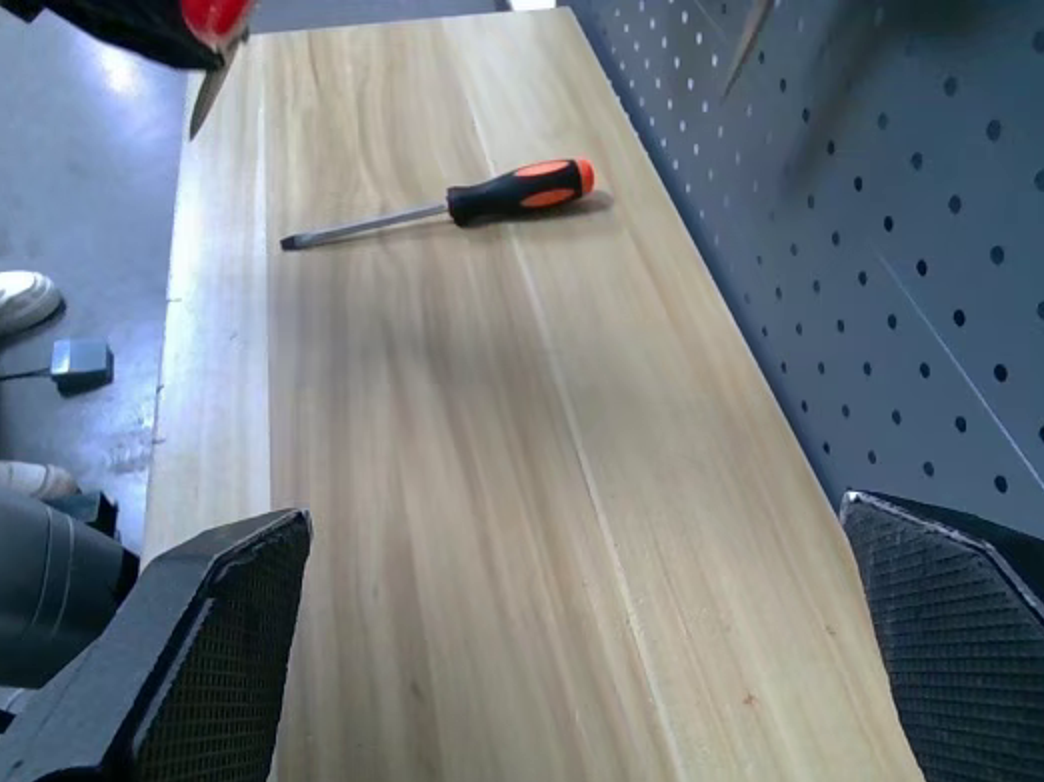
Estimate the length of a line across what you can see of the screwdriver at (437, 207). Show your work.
Physical size ~ 17.8 cm
Endpoints: (283, 238), (593, 176)
Size in the image = sqrt((593 - 283)**2 + (238 - 176)**2) = 316 px
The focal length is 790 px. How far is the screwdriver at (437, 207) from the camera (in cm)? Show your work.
Depth = focal length * physical size / size in the image = 790 * 17.8 / 316 = 44.5 cm
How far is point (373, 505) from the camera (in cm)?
33.4
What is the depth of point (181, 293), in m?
0.414
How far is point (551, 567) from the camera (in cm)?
31.6
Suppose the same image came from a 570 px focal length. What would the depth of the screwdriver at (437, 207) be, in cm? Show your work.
Depth = focal length * physical size / size in the image = 570 * 17.8 / 316 = 32.1 cm
